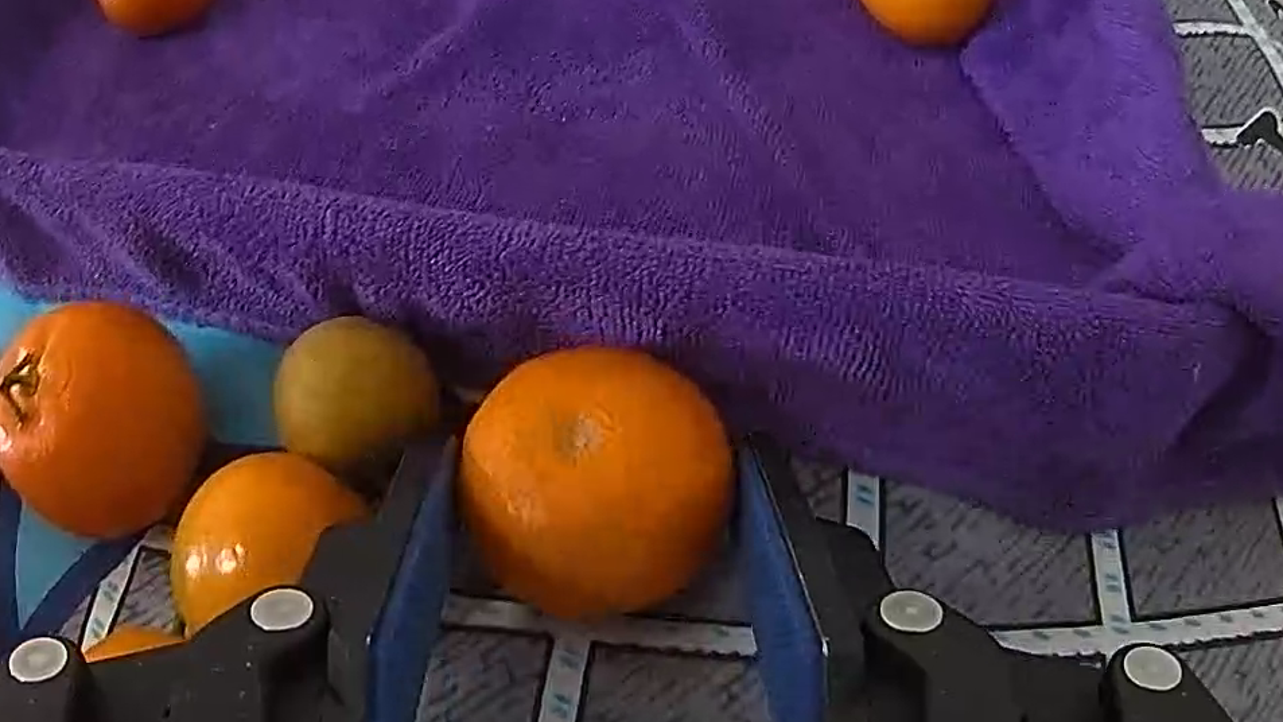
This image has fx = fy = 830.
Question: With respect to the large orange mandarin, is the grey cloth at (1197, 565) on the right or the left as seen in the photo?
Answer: right

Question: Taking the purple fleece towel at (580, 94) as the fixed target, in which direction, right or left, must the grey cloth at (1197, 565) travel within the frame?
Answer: left

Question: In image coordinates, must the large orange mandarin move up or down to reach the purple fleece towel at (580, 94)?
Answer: up

